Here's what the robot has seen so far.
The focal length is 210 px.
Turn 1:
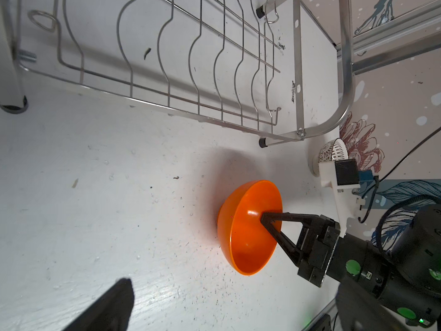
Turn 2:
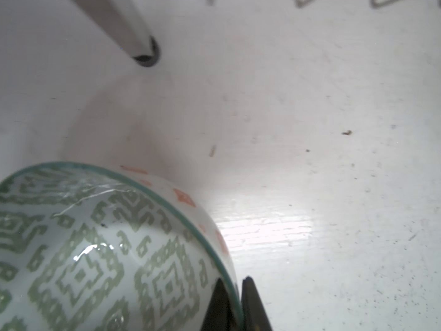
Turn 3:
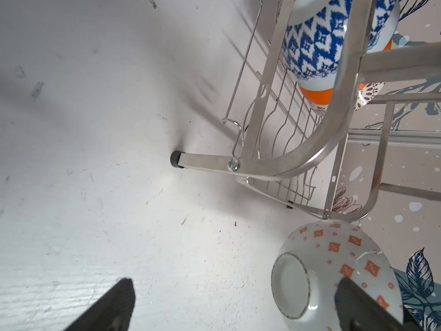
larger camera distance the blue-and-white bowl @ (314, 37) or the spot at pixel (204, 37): The spot at pixel (204, 37).
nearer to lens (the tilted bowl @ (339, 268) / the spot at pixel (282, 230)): The tilted bowl @ (339, 268).
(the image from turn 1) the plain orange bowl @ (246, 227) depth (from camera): 31.5 cm.
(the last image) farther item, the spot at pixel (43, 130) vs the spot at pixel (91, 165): The spot at pixel (91, 165).
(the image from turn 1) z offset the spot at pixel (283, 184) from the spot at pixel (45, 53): 22.7 cm.
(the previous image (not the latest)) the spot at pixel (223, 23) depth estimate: 12.3 cm.
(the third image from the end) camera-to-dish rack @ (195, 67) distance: 27.9 cm.
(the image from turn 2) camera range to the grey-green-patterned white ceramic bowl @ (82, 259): 11.3 cm.
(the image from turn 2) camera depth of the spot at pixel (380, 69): 13.9 cm.
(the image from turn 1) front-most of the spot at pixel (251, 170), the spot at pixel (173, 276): The spot at pixel (173, 276).
